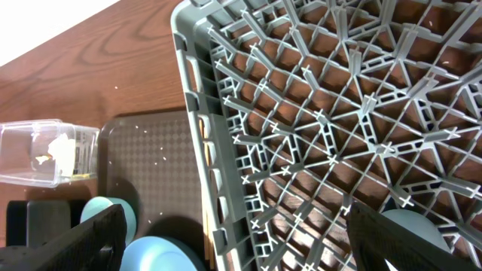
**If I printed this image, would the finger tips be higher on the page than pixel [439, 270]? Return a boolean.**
True.

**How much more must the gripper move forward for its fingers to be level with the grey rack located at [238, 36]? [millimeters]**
The grey rack located at [238, 36] is 373 millimeters ahead.

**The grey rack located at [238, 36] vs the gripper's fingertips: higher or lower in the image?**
The grey rack located at [238, 36] is higher in the image.

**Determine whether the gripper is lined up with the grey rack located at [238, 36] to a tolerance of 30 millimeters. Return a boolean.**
False

